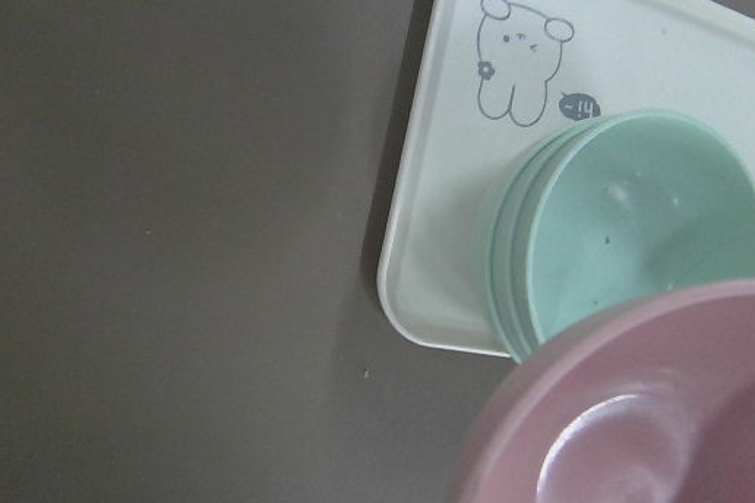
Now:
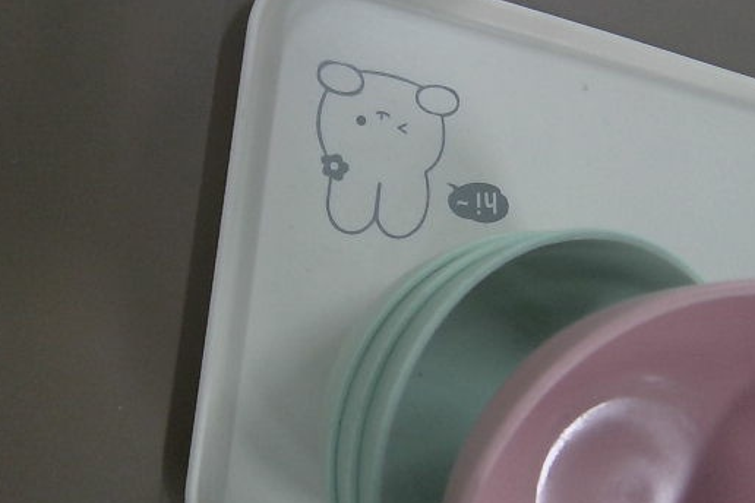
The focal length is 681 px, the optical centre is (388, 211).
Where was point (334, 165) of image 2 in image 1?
[485, 69]
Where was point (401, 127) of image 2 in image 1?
[532, 47]
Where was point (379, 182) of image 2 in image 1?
[514, 84]
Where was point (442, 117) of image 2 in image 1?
[561, 43]
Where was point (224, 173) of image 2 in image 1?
[415, 66]
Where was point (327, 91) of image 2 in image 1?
[485, 15]
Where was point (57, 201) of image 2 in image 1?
[313, 72]
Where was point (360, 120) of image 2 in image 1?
[505, 39]
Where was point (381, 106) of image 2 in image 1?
[520, 29]
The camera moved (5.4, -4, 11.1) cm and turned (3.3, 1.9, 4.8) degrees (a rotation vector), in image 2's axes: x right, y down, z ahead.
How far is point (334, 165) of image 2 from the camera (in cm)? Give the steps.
In image 1: (485, 69)
Lens distortion: small
Corrected for the turn = (485, 69) rotated by (-3.3, -1.9, -4.8) degrees = (451, 103)
Disparity in x = 451 - 334 = 117 px
Pixels from centre = 451 - 388 = 63 px
Depth = (focal length × move right - pixels from centre × move ahead) / disparity = (681 × 5.4 - 63 × 11.1) / 117 = (3677.4 - 699.3) / 117 = 2978.1 / 117 = 25.5 cm
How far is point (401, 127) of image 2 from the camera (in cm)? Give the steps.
In image 1: (532, 47)
Lens distortion: small
Corrected for the turn = (532, 47) rotated by (-3.3, -1.9, -4.8) degrees = (495, 79)
Disparity in x = 495 - 401 = 94 px
Pixels from centre = 495 - 388 = 107 px
Depth = (focal length × move right - pixels from centre × move ahead) / disparity = (681 × 5.4 - 107 × 11.1) / 94 = (3677.4 - 1187.7) / 94 = 2489.7 / 94 = 26.5 cm
